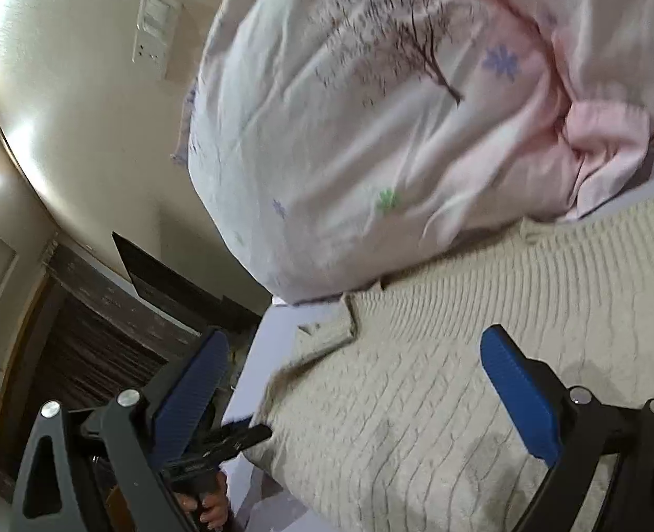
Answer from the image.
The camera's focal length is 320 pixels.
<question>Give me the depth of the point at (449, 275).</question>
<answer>Roughly 10.1 inches</answer>
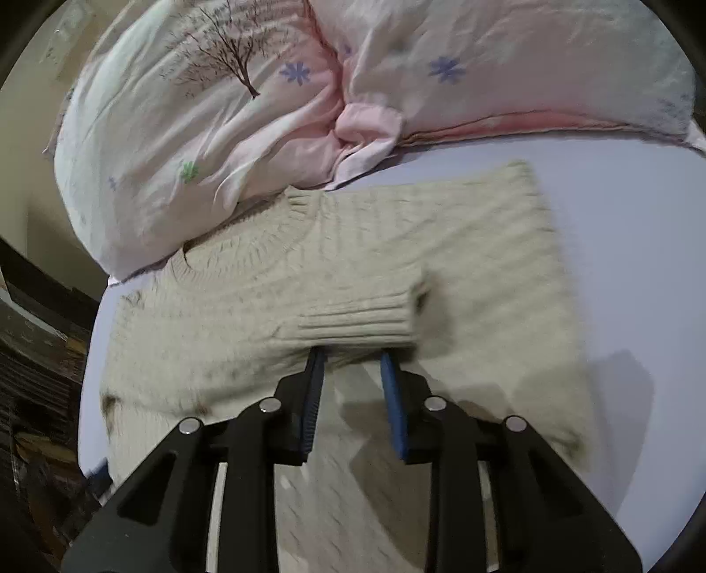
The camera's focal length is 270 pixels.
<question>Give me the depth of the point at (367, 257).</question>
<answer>Roughly 8.0 inches</answer>
